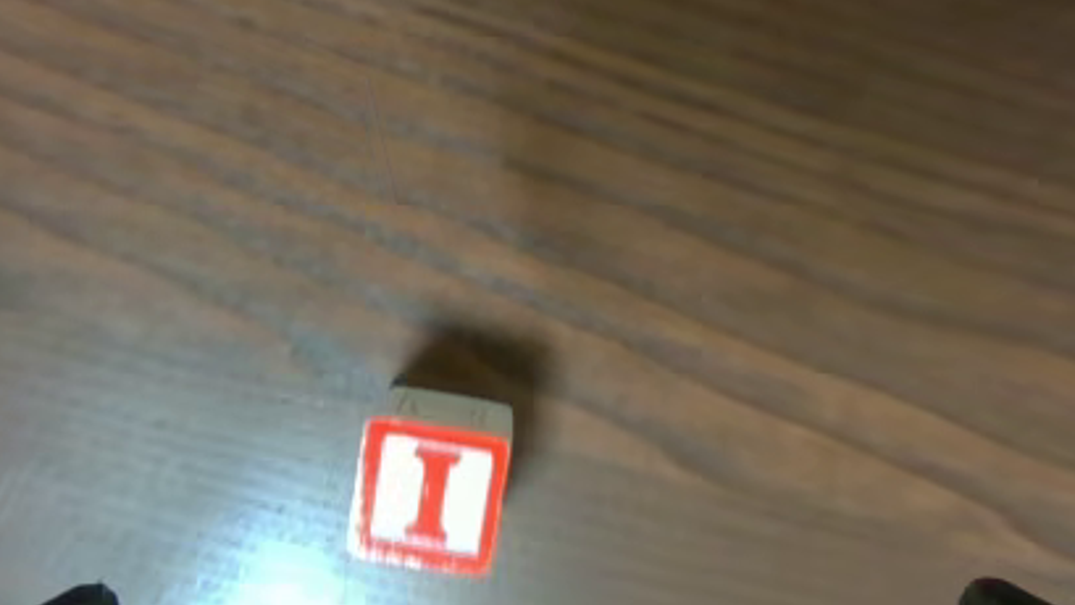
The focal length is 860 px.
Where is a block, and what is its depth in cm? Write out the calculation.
Position in the image: (437, 445)
Endpoints: (416, 566), (445, 392)
Size in the image = √((445 - 416)² + (566 - 392)²) = 176 px
True size ≈ 3.8 cm
Distance from the camera = focal length · true size / size in the image = 860 · 3.8 / 176 = 18.6 cm
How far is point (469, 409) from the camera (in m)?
0.190
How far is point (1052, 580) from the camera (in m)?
0.210
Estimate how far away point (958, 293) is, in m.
0.200
